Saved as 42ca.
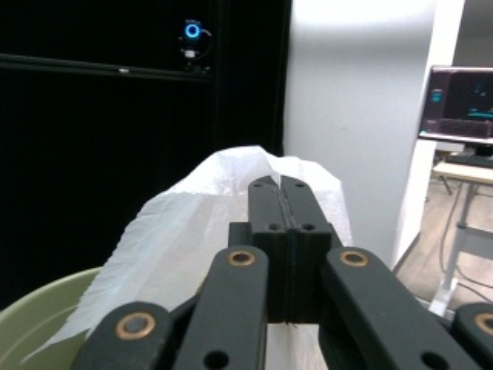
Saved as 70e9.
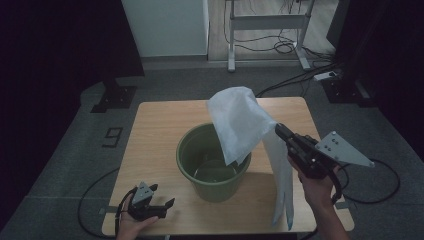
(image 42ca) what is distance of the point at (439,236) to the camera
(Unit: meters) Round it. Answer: 2.5 metres
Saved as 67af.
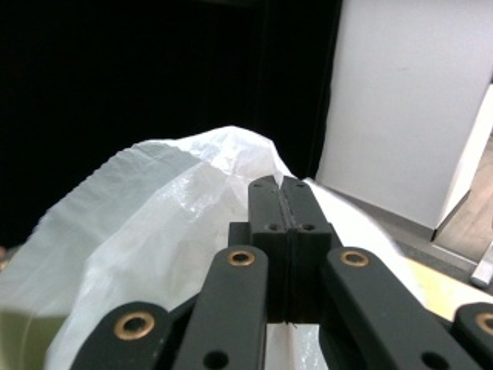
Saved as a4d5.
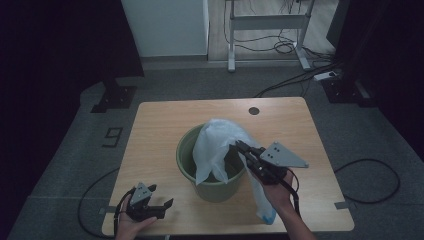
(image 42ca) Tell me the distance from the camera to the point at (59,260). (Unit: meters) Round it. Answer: 1.3 metres
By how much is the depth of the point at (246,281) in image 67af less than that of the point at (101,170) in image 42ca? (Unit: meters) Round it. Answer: 1.3 metres
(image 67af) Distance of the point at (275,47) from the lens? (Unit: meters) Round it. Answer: 1.5 metres
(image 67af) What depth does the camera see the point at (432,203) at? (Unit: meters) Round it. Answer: 1.7 metres
